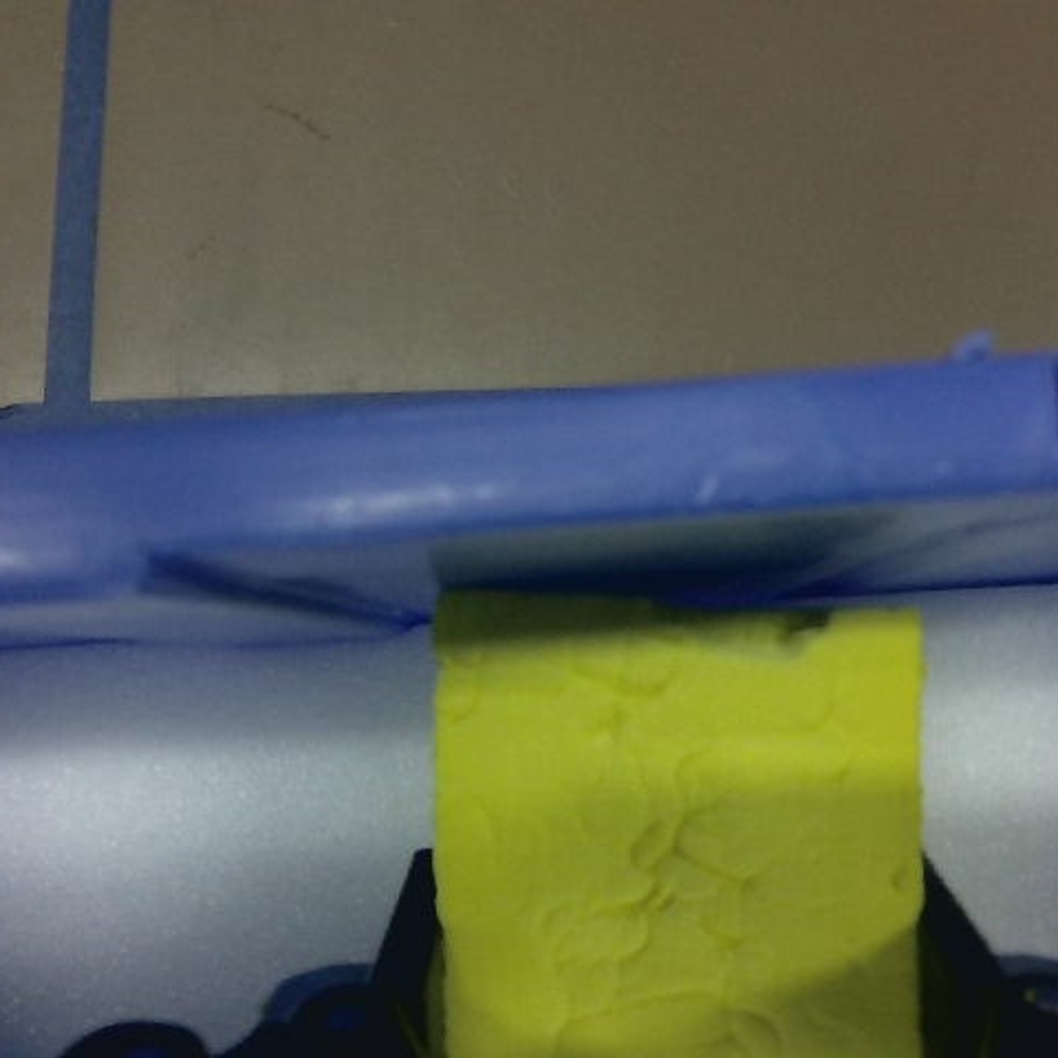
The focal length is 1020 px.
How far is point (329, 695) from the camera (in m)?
0.188
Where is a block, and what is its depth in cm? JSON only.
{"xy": [675, 829], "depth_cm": 12.5}
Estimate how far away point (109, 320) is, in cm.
22.7
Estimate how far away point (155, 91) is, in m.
0.233
